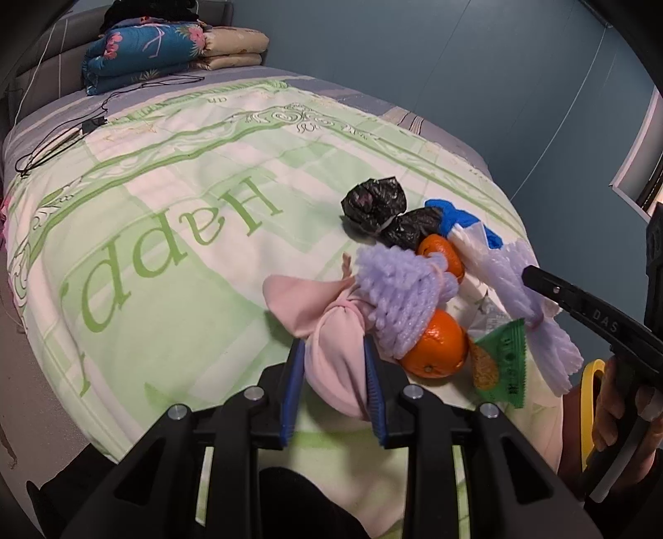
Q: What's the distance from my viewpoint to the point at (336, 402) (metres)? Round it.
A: 0.11 m
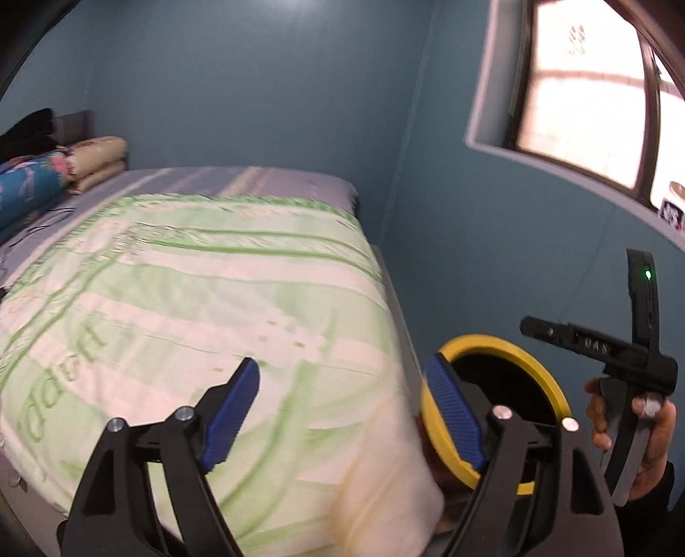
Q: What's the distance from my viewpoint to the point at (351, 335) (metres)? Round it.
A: 0.37 m
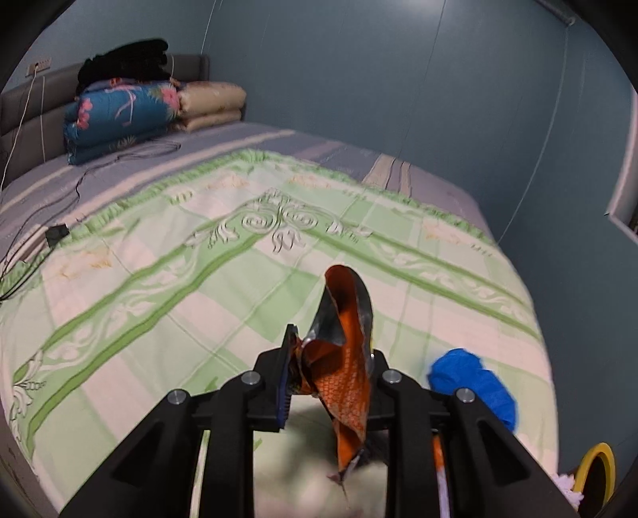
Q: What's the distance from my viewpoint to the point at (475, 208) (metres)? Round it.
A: 1.02 m
